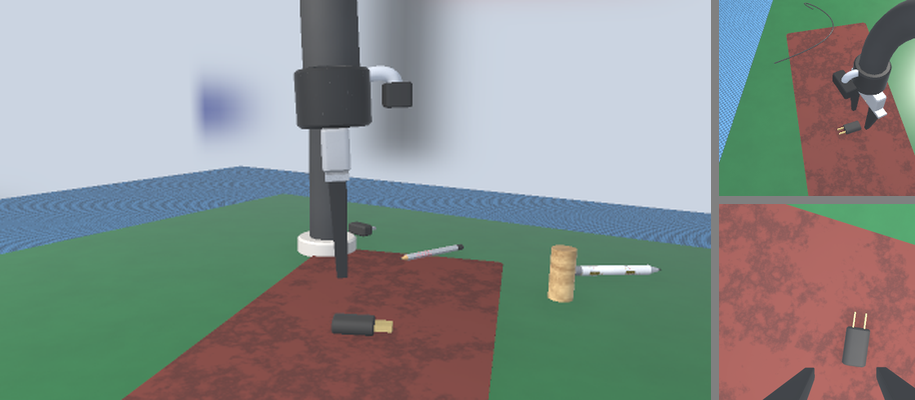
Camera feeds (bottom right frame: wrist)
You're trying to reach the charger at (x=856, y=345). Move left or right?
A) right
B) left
A

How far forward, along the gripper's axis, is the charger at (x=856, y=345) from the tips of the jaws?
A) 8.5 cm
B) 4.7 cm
B

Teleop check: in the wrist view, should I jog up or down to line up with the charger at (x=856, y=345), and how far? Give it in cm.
1.2 cm up.

